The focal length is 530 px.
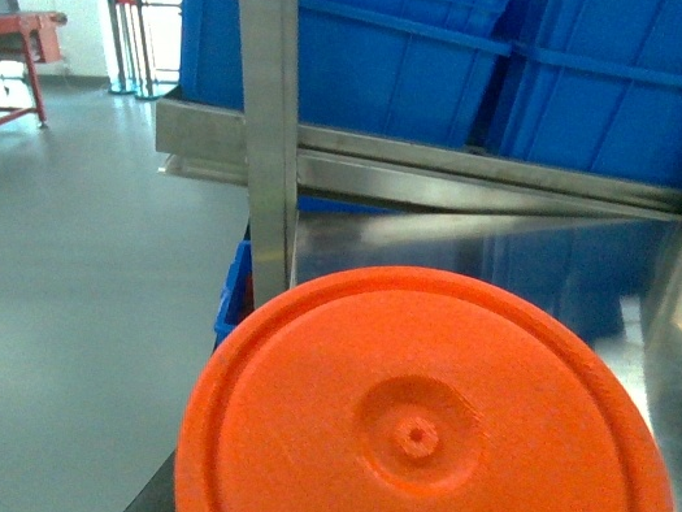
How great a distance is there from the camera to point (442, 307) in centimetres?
7.0

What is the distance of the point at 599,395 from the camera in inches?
2.60

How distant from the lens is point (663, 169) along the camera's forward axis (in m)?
0.80

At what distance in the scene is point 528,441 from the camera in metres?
0.07

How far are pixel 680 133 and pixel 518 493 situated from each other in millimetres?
867

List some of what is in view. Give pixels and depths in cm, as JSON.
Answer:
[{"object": "capacitor", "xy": [422, 442], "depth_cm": 6.5}]

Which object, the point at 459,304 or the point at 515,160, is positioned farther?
the point at 515,160

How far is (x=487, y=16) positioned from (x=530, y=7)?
0.06 m

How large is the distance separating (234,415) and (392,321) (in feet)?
0.08

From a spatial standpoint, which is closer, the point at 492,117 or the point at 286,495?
the point at 286,495

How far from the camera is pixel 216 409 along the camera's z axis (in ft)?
0.21

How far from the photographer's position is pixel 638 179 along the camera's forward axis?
31.40 inches

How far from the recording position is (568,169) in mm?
767

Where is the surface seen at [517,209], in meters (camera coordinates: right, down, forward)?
(0.244, -0.063, 0.740)

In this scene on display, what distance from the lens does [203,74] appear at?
739 mm

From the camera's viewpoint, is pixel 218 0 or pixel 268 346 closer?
pixel 268 346

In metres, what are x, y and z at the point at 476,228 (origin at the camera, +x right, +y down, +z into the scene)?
(0.174, -0.036, 0.688)
